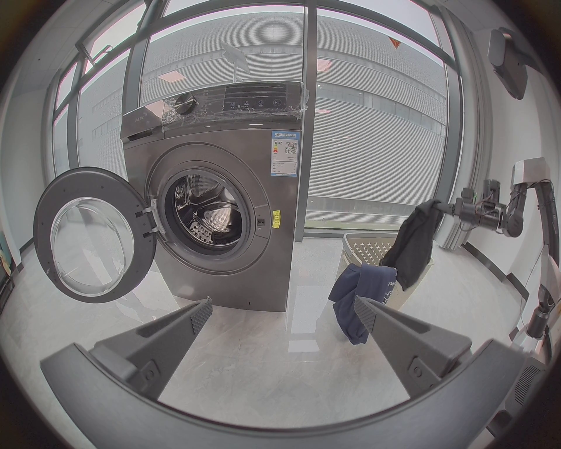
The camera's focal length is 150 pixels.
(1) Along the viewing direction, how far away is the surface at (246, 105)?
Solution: Approximately 29.1 cm
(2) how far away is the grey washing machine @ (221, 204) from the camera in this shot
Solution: Approximately 70.1 cm
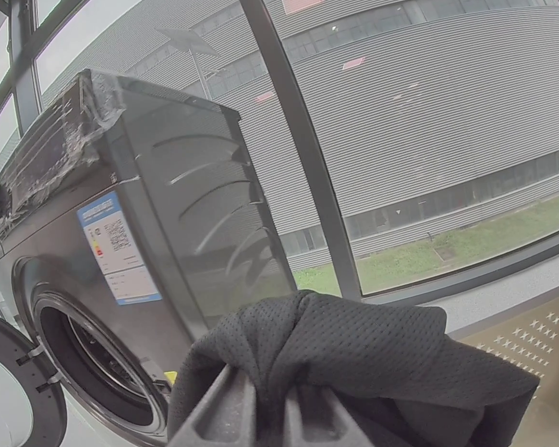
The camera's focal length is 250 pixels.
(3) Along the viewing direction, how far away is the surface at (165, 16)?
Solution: Approximately 78.2 cm
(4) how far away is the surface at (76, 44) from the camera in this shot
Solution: Approximately 87.9 cm
